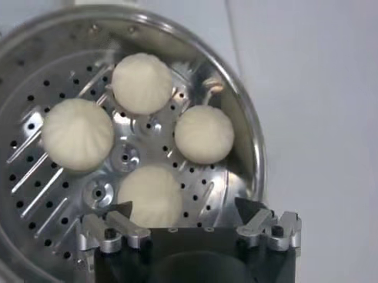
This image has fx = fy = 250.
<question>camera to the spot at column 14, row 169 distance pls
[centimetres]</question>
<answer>24.6 centimetres</answer>
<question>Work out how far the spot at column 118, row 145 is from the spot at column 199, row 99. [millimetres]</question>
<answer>127 millimetres</answer>
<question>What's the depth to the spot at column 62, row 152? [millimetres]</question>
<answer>236 millimetres</answer>
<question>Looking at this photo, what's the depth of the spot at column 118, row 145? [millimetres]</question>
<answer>299 millimetres</answer>
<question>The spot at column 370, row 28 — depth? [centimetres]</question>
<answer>43.4 centimetres</answer>
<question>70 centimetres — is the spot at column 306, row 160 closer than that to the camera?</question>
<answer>yes</answer>
